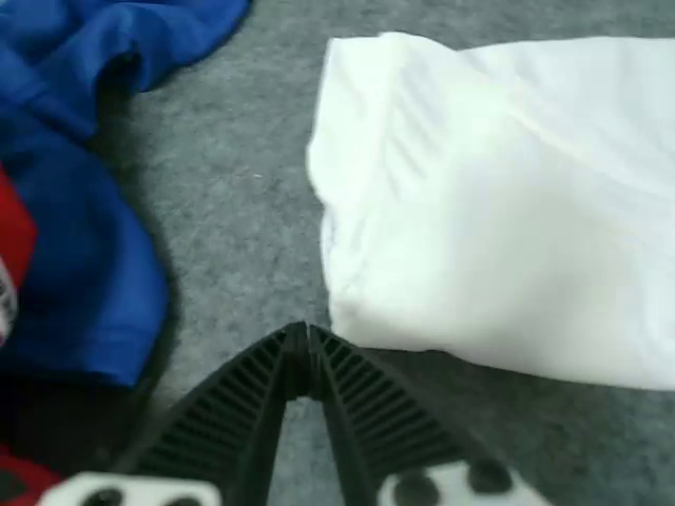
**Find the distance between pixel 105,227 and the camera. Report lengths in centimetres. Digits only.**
17.3

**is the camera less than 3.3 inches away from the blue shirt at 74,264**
no

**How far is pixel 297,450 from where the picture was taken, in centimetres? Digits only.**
15.1

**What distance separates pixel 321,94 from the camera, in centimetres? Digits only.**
18.5

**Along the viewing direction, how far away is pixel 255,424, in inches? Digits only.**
3.6

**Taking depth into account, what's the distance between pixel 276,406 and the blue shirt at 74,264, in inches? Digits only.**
4.0

